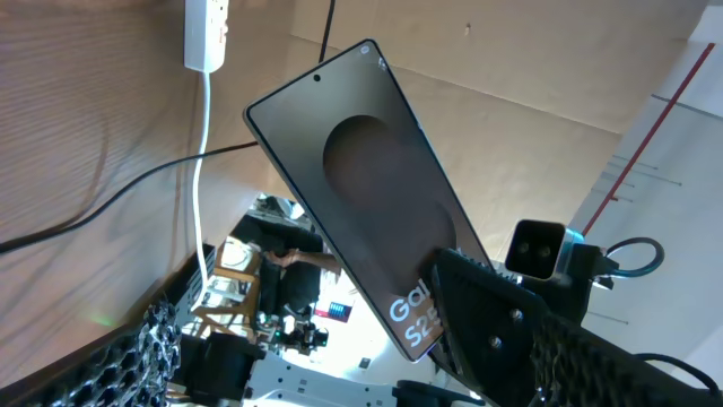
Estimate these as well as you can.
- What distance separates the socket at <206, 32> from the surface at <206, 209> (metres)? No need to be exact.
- Around 0.31 metres.
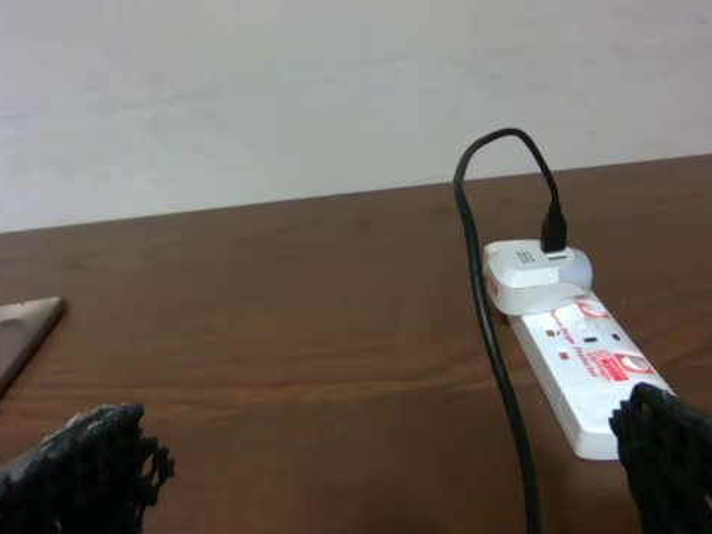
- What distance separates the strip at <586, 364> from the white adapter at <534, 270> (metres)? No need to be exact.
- Around 0.07 metres.
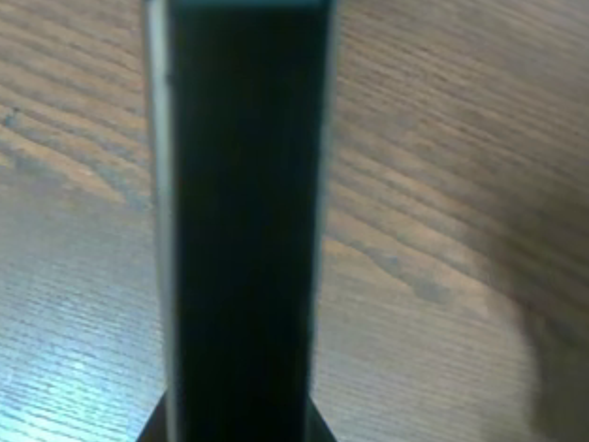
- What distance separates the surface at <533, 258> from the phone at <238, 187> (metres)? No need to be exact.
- Around 0.33 metres.
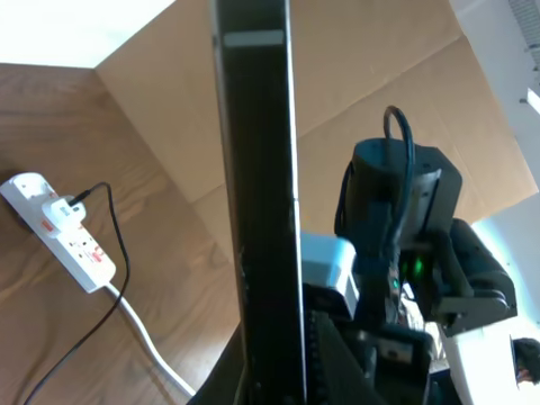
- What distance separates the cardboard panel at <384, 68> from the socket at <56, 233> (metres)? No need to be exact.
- Around 0.70 metres.
